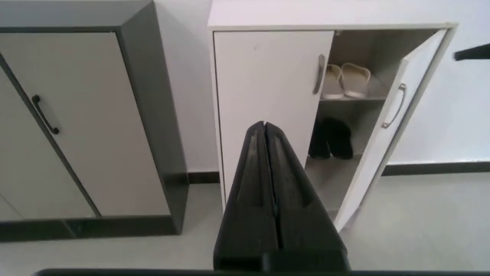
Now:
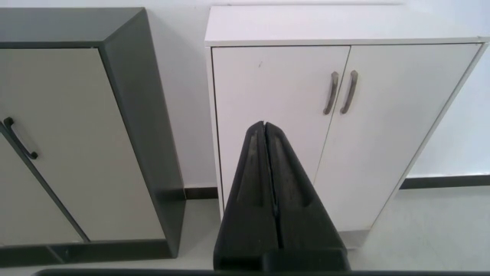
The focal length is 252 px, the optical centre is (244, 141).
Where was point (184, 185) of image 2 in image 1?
[188, 170]
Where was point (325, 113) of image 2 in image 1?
[314, 92]
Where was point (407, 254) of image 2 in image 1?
[397, 234]
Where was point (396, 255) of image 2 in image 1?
[386, 235]
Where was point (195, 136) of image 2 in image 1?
[198, 121]
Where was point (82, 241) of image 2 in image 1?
[94, 216]
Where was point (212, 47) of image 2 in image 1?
[214, 32]
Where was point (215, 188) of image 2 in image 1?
[217, 173]
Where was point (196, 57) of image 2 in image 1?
[199, 46]
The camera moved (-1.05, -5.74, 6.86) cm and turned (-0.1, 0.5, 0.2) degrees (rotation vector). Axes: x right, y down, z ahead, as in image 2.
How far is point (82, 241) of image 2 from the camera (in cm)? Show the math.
In image 1: (94, 216)
Lens distortion: small
Without the rotation = (94, 216) rotated by (0.1, -0.5, -0.2) degrees = (91, 216)
Shift in y = 216 - 241 = -25 px
Pixels from centre = 216 - 141 = 75 px
Depth = (focal length × move down - pixels from centre × move ahead) / shift = (252 × (-5.74) - 75 × 6.86) / (-25) = (-1446.48 - 514.5) / (-25) = -1960.98 / (-25) = 78.4 cm
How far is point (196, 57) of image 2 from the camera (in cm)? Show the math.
In image 1: (199, 46)
Lens distortion: small
Without the rotation = (199, 46) rotated by (0.1, -0.5, -0.2) degrees = (196, 46)
Shift in y = 46 - 57 = -11 px
Pixels from centre = 46 - 141 = -95 px
Depth = (focal length × move down - pixels from centre × move ahead) / shift = (252 × (-5.74) - (-95) × 6.86) / (-11) = (-1446.48 - (-651.7)) / (-11) = -794.78 / (-11) = 72.3 cm
